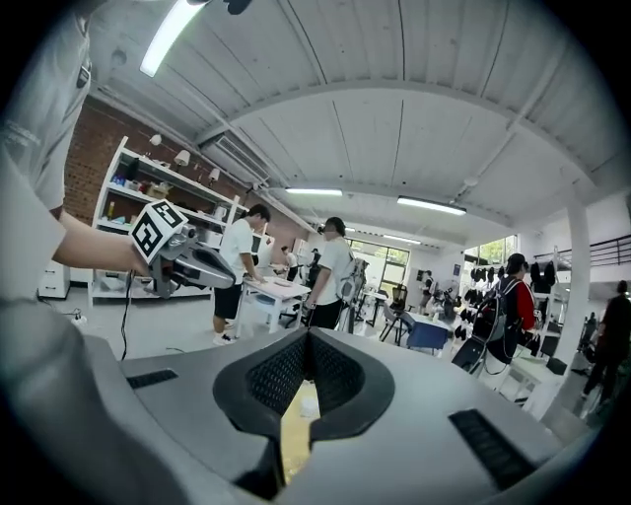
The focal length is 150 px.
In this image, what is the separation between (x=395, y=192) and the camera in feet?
8.012

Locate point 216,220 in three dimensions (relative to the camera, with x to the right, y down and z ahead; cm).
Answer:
(-164.9, -53.4, 220.6)

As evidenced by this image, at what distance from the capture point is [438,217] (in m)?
2.788

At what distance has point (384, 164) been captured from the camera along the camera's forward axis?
6.489 ft

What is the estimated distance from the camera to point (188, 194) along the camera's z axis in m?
2.158

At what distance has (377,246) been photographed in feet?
14.989

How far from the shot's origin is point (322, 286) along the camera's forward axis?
1259mm

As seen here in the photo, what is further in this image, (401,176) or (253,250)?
(253,250)

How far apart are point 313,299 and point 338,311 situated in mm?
269

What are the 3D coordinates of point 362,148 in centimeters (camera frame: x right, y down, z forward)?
(67.3, -147.2, 180.7)

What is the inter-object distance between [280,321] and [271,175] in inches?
119.82

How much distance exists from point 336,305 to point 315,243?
4.243 meters

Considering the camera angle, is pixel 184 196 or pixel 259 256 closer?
pixel 184 196

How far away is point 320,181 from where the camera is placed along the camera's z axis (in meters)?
3.043

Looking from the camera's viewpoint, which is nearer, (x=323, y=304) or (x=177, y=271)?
(x=177, y=271)

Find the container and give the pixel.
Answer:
[309, 406]

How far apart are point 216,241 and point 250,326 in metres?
1.571

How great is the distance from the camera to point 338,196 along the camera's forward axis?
3.461 m
